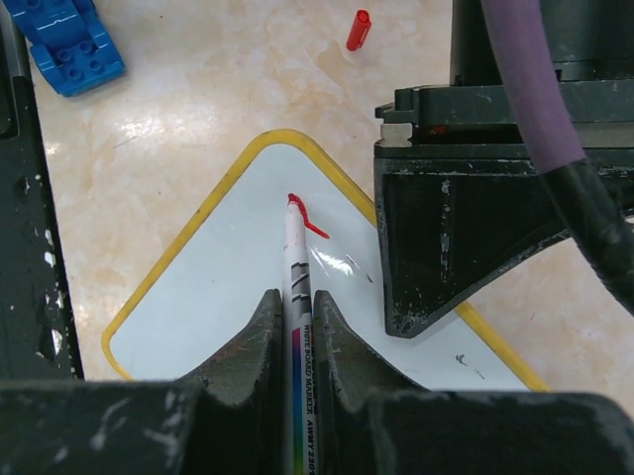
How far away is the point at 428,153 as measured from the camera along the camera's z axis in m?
0.133

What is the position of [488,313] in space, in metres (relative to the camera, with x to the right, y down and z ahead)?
(0.146, 0.064, 0.363)

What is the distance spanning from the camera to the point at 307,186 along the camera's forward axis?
0.595 ft

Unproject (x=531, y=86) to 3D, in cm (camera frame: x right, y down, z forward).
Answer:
(3.5, -2.5, 7.0)

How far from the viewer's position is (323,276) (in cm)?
20.0

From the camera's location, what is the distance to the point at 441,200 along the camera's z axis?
14.6 cm

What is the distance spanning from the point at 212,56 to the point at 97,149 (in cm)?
12.1

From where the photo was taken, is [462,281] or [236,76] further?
[236,76]

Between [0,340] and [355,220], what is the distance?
0.925ft

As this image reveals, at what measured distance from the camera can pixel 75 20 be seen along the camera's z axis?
312 mm

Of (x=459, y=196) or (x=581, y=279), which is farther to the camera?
(x=581, y=279)

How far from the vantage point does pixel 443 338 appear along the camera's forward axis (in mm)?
190

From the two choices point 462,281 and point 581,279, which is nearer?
point 462,281

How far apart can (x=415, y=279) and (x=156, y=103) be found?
27.6cm

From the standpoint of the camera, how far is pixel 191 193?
0.340 meters

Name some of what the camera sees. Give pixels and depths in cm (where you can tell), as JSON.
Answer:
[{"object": "whiteboard", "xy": [211, 287], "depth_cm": 21.8}, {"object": "marker", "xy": [294, 247], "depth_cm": 15.7}, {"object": "short red stroke", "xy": [312, 226]}]

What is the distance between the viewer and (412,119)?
12.2 cm
